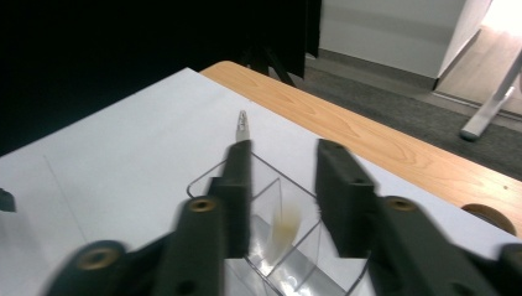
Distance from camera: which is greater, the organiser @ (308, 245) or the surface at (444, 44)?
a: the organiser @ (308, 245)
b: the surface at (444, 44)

b

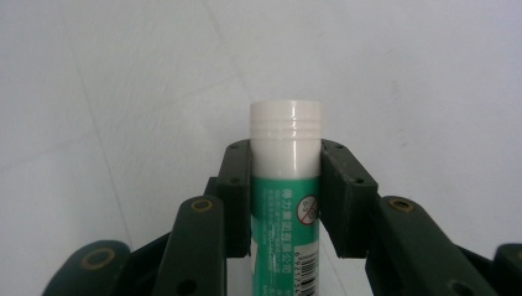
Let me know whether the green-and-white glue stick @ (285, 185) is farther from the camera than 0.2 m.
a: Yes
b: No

b

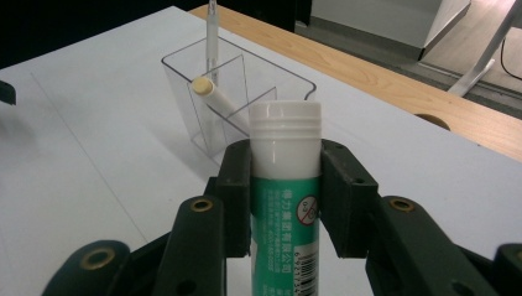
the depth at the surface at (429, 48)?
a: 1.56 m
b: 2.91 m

a

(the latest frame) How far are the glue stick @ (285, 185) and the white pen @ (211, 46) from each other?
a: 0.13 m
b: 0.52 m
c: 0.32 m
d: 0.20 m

d

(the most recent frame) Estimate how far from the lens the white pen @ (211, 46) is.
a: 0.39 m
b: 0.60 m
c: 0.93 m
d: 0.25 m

d

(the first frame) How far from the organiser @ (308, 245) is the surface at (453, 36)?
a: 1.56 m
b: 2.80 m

a

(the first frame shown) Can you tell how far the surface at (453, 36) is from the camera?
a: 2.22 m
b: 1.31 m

b

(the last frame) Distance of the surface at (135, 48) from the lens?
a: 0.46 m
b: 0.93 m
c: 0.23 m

a

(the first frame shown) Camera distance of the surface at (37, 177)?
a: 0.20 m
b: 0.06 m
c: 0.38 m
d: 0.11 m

c

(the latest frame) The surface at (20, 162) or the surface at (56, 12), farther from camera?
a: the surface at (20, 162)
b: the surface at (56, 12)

b

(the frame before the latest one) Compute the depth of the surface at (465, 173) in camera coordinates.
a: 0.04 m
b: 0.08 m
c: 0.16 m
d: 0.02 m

c

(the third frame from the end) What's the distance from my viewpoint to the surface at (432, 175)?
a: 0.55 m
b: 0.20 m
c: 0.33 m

c

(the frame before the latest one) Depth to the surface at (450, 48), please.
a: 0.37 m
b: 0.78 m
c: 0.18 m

c

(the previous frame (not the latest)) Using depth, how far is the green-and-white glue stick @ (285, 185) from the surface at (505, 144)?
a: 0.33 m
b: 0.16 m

b

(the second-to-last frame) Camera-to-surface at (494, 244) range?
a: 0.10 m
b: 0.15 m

b

